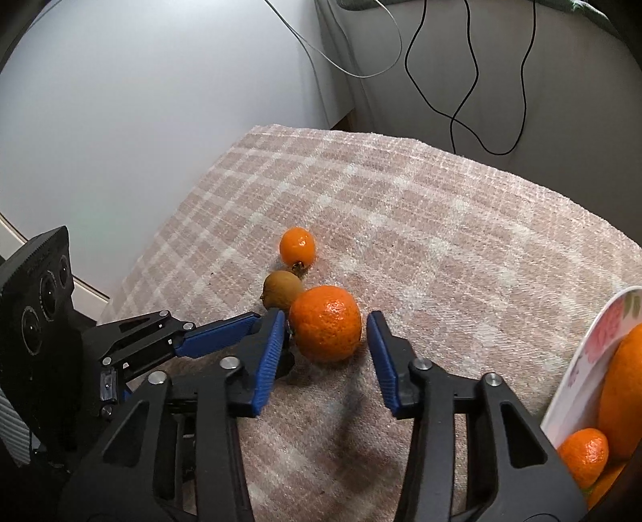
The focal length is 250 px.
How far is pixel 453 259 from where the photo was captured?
0.14 metres

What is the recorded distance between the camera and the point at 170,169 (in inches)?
11.02

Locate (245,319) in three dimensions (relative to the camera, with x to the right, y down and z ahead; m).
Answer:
(-0.047, 0.040, 0.144)

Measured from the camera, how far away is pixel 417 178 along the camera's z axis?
17.7 centimetres

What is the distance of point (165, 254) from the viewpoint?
0.774 feet

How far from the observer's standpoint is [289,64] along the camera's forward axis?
343 millimetres

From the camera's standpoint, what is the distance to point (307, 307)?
0.366ft

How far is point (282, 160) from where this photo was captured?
24.6cm

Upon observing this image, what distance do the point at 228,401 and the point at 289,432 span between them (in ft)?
0.26

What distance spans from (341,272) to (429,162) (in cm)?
12.0

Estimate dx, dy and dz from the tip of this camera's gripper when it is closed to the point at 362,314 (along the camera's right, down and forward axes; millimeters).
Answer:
(22, -2, 10)

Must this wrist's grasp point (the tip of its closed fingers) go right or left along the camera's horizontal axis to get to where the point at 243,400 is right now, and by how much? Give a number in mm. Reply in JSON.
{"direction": "left", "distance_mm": 25}

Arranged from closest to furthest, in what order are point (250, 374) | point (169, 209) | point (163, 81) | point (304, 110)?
point (250, 374) < point (163, 81) < point (169, 209) < point (304, 110)

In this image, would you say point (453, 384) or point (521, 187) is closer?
point (453, 384)

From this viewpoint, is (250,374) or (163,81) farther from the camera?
(163,81)

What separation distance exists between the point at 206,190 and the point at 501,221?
302mm

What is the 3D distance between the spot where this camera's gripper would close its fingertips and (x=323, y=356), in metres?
0.02

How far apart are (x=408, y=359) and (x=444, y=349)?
46 mm

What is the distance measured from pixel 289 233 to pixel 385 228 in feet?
0.21

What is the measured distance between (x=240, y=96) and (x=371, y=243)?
1.050ft

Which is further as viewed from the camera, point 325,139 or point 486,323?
point 325,139

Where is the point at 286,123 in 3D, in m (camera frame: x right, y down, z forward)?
(-0.065, -0.235, 0.400)

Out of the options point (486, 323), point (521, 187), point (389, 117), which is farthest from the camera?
point (389, 117)

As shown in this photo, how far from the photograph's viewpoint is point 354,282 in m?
0.15

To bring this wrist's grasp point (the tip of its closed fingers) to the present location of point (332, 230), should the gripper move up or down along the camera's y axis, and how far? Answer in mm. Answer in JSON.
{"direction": "up", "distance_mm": 53}

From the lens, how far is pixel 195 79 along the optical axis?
0.24m

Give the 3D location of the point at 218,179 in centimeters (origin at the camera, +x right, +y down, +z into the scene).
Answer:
(-12.7, -9.1, 27.5)
